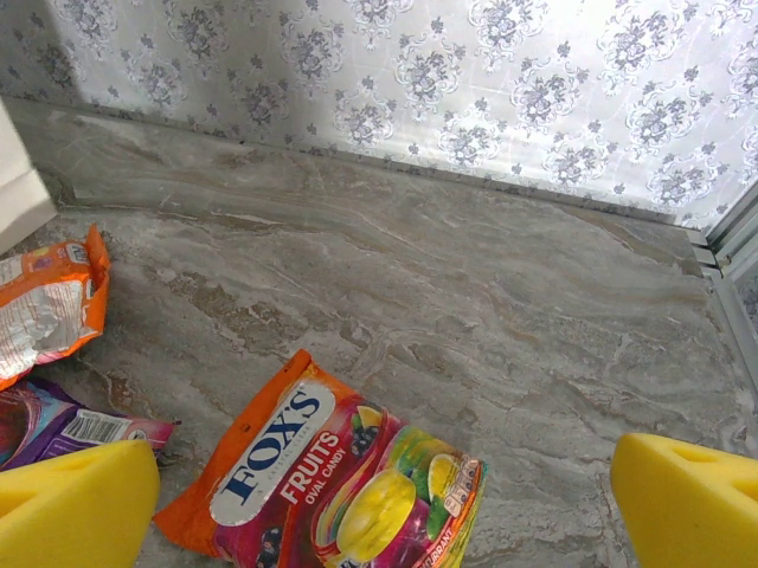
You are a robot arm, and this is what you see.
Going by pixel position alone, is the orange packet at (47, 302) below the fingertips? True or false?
false

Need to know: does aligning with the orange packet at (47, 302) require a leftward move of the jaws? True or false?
true

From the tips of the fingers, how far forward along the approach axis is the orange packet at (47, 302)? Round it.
0.20 meters

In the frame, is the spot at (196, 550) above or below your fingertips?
below

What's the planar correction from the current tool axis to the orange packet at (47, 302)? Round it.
0.22 meters left; 0.07 meters down

